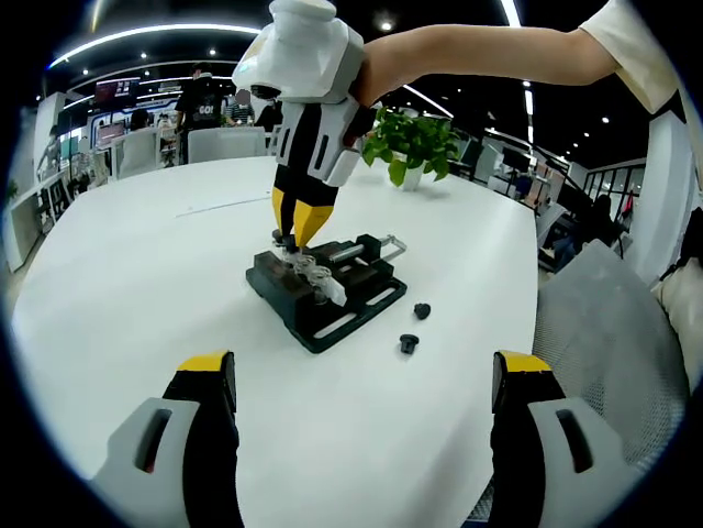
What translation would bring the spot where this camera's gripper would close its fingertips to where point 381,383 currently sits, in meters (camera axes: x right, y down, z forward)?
(0.015, 0.050, 0.058)

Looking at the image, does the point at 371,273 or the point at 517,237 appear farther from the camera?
the point at 517,237

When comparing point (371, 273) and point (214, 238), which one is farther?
point (214, 238)

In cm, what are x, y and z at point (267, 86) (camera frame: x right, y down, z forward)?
(-5.9, -10.7, 11.1)

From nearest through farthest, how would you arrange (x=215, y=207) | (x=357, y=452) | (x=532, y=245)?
(x=357, y=452), (x=215, y=207), (x=532, y=245)

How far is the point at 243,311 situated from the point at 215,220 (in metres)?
0.25

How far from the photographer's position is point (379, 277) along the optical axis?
0.28 metres

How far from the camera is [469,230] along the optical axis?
56.6 cm

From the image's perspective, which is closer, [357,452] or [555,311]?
[357,452]

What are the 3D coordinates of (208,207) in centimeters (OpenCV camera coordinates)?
(-32.4, -10.1, 41.2)

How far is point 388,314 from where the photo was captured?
0.25 metres

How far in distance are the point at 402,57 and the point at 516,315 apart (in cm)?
35.0

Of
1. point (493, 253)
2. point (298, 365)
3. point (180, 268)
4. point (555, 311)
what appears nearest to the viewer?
point (298, 365)

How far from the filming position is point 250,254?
302mm

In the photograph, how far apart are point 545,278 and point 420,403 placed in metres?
2.71

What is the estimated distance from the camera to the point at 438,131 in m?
0.66

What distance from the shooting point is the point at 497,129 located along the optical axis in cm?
431.3

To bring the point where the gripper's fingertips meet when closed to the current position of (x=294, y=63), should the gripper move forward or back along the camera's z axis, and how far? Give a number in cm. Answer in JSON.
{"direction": "back", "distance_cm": 2.0}

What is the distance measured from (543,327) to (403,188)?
636mm

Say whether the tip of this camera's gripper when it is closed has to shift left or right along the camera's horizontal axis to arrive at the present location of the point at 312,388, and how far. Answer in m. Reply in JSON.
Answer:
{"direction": "left", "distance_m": 0.041}

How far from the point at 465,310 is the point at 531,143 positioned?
6.00m

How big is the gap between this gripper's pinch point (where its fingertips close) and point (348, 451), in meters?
0.08

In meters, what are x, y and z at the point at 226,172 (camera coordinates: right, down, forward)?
(-0.462, -0.286, 0.675)

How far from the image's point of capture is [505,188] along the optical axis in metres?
3.97

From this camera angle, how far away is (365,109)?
14.4cm

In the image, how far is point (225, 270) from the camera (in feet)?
0.86

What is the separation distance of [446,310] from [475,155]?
188.8 cm
